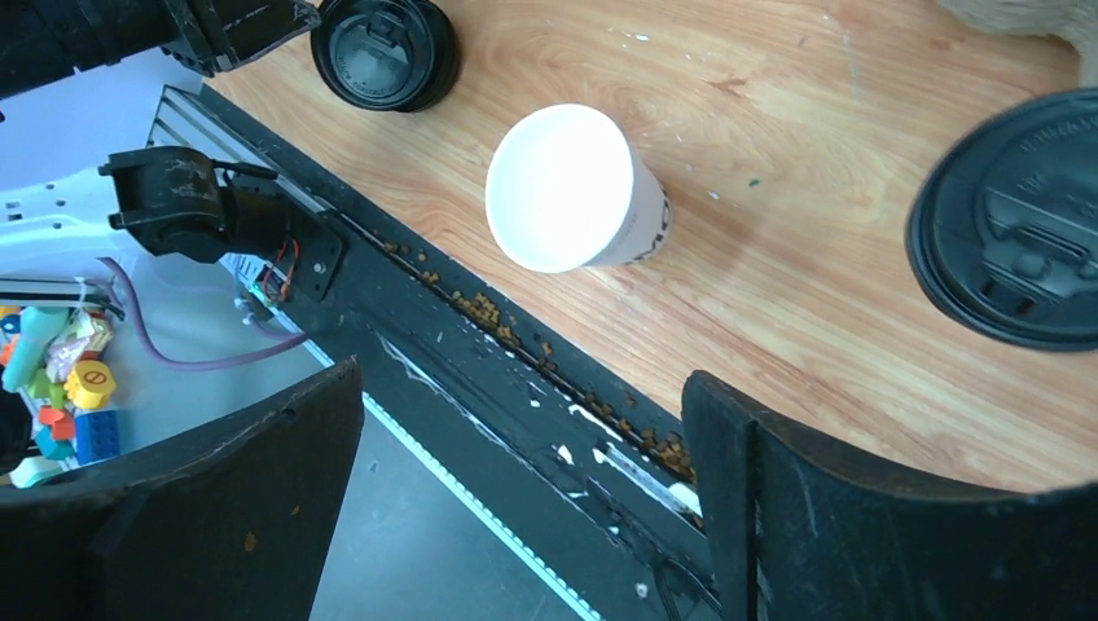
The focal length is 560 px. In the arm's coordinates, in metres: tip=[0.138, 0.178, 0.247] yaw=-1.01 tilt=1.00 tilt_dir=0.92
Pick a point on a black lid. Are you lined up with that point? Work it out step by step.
Black lid: at (1004, 214)
Where the gripper would land if lowered straight down: (717, 344)
Offset right in the image ~ 0.124 m
Offset up in the image ~ 0.051 m
Image right, in the arm's axes = (cos(yaw), sin(yaw)) = (cos(-1.01), sin(-1.01)) = (0.532, -0.847)
Image up, in the arm's axes = (-sin(yaw), cos(yaw)) = (0.847, 0.532)
Move = offset right * image right + offset up * image up = 0.124 * (0.532, -0.847) + 0.051 * (0.847, 0.532) = (0.109, -0.078) m
Target = tip + move = (0.138, 0.178) + (0.109, -0.078) = (0.247, 0.100) m
Length of the move = sqrt(0.109**2 + (-0.078)**2) = 0.134 m
Lined up (within 0.02 m)? 0.134 >= 0.02, so no
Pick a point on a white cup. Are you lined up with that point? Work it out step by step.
White cup: at (578, 203)
Where the gripper would land if lowered straight down: (717, 344)
Offset right in the image ~ -0.046 m
Offset up in the image ~ 0.075 m
Image right, in the arm's axes = (cos(yaw), sin(yaw)) = (cos(-1.01), sin(-1.01)) = (0.532, -0.847)
Image up, in the arm's axes = (-sin(yaw), cos(yaw)) = (0.847, 0.532)
Move = offset right * image right + offset up * image up = -0.046 * (0.532, -0.847) + 0.075 * (0.847, 0.532) = (0.039, 0.079) m
Target = tip + move = (0.138, 0.178) + (0.039, 0.079) = (0.177, 0.257) m
Length of the move = sqrt(0.039**2 + 0.079**2) = 0.088 m
Lined up (within 0.02 m)? 0.088 >= 0.02, so no
